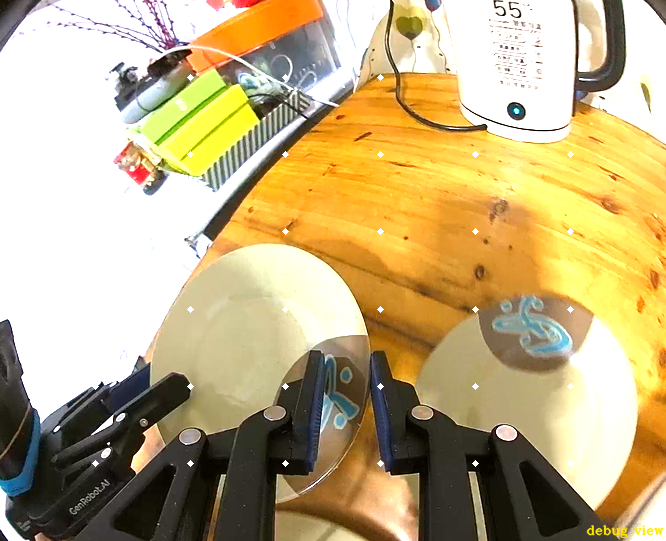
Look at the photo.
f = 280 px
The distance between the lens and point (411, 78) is 37 centimetres.
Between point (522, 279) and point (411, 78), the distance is 39 centimetres.
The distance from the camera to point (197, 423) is 14 centimetres.
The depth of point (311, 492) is 14 centimetres.
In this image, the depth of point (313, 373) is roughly 10 centimetres.
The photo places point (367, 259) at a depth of 22 centimetres.
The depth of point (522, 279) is 16 centimetres.
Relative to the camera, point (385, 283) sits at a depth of 20 centimetres.
